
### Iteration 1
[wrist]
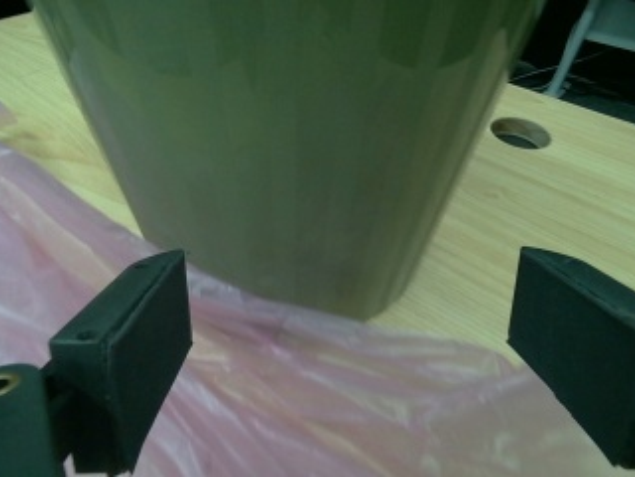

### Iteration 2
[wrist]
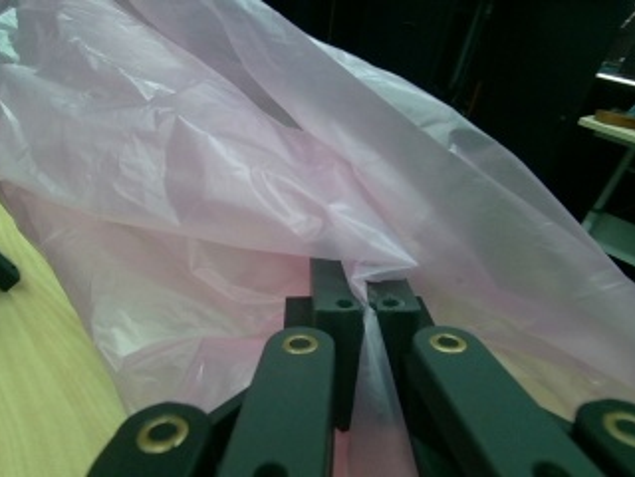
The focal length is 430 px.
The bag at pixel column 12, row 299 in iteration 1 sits 0.22 metres from the camera.
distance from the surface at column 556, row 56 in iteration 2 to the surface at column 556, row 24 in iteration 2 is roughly 0.10 metres
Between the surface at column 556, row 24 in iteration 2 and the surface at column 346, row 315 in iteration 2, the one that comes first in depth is the surface at column 346, row 315 in iteration 2.
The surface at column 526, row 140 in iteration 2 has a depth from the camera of 1.61 metres.
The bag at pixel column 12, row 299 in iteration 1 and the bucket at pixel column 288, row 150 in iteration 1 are 0.18 metres apart.
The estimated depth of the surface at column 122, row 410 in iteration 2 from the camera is 0.29 metres.
